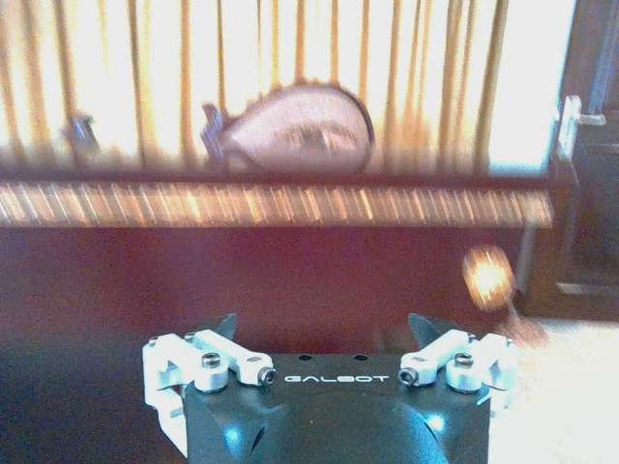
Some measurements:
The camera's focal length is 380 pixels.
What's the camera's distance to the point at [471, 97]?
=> About 193.0 centimeters from the camera.
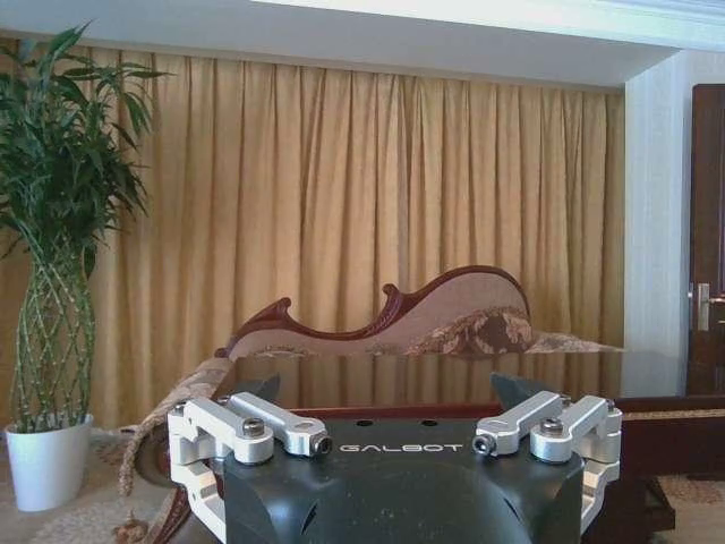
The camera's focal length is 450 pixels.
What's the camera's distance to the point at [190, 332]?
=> About 274.7 centimeters from the camera.
